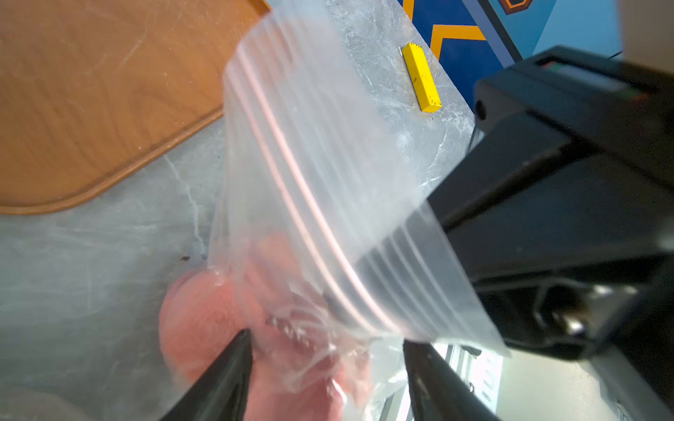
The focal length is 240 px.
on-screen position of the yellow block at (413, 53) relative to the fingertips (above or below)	Above
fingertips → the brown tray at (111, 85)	18 cm
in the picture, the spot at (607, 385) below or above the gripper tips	Below
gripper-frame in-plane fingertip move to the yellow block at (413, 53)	Right 11 cm, then up 12 cm
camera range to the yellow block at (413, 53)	32 cm
